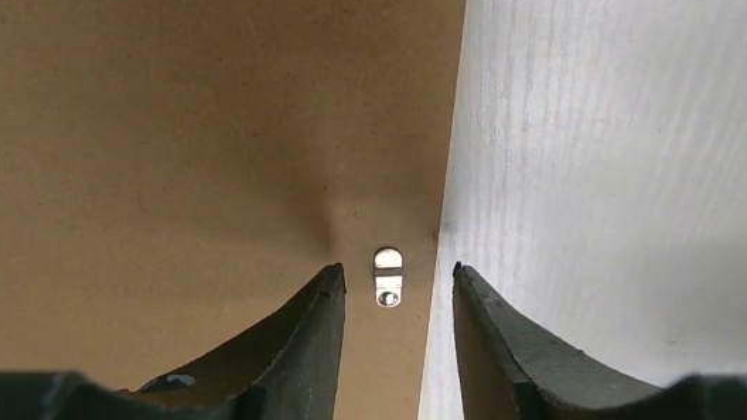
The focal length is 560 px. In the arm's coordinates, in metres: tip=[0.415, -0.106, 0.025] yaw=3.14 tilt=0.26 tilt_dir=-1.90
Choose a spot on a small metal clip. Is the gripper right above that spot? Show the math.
Small metal clip: at (389, 260)
Where the gripper would land: (392, 253)
Gap right in the image: about -0.001 m
Gap up in the image: about -0.003 m
Image right, in the arm's axes = (cos(yaw), sin(yaw)) = (cos(3.14), sin(3.14)) = (-1.000, 0.002)
Image up, in the arm's axes = (-sin(yaw), cos(yaw)) = (-0.002, -1.000)
Move = gap right * image right + gap up * image up = -0.001 * (-1.000, 0.002) + (-0.003) * (-0.002, -1.000) = (0.001, 0.003) m
New position = tip + move = (0.415, -0.106) + (0.001, 0.003) = (0.416, -0.103) m
Distance to move = sqrt(0.001^2 + 0.003^2) = 0.003 m
Lined up (within 0.02 m)? 0.003 < 0.02, so yes
